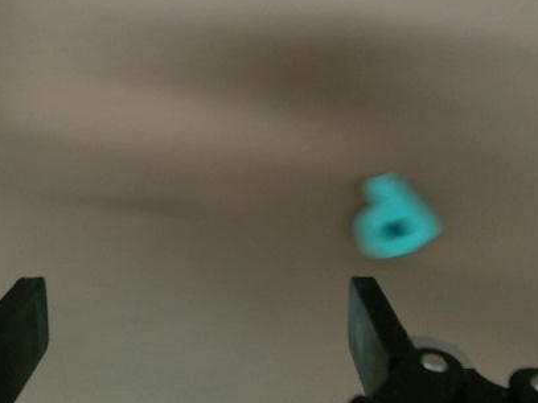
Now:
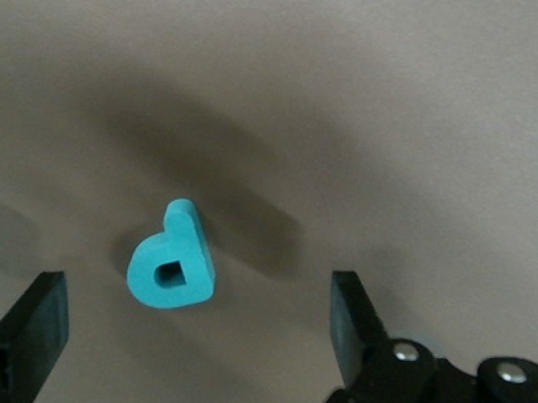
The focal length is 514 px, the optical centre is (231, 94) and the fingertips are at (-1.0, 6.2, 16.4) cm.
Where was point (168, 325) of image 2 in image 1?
[416, 265]
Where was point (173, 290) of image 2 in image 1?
[405, 238]
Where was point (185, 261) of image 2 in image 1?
[407, 218]
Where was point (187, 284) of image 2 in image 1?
[416, 232]
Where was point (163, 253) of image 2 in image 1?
[380, 217]
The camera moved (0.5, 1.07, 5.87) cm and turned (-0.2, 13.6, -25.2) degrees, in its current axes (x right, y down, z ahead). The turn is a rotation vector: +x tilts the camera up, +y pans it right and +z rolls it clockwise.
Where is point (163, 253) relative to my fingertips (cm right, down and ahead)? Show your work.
In image 1: (380, 217)
Lens distortion: small
With the camera's turn undone = (380, 217) rotated by (0.2, -13.6, 25.2) degrees = (194, 236)
Parallax in x = 194 - 163 = 31 px
Pixels from centre = 194 - 231 = -37 px
Depth = (focal length * move right - pixels from centre * move ahead) / parallax = (514 * 0.5 - (-37) * 5.87) / 31 = (257 - (-217.19)) / 31 = 474.19 / 31 = 15.3 cm
Right of the camera = (x - centre x) * depth / focal length = (163 - 231) * 15.3 / 514 = -2.0 cm
Down from the camera = (y - centre y) * depth / focal length = (253 - 94) * 15.3 / 514 = 4.7 cm
Offset = (right, down, depth) - fingertips = (-2.0, 4.7, 15.3) - (-1.0, 6.2, 16.4) = (-1.0, -1.5, -1.1) cm
Between the fingers? maybe
